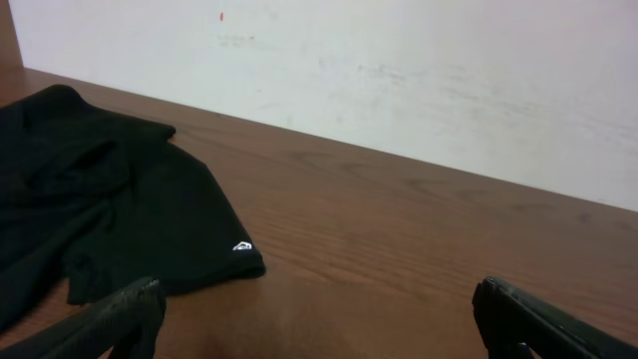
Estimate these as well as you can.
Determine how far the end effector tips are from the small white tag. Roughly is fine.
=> 23 centimetres
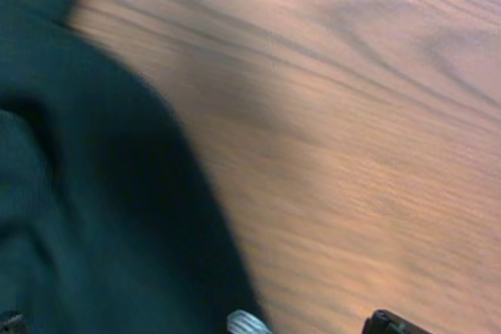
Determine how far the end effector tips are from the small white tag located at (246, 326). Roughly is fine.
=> 14 centimetres
